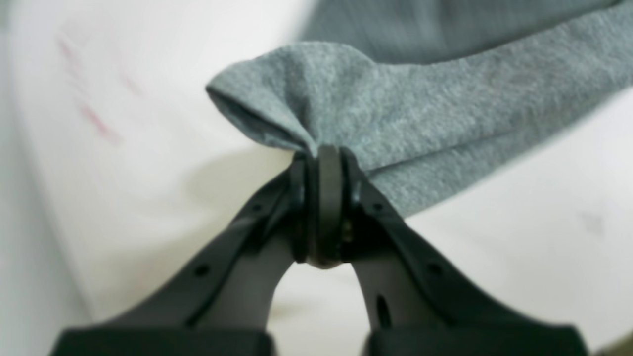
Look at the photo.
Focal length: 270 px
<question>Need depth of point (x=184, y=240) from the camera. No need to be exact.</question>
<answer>30cm</answer>
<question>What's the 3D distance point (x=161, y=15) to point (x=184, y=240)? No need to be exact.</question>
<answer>24cm</answer>
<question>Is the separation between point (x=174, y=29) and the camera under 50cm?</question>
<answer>Yes</answer>
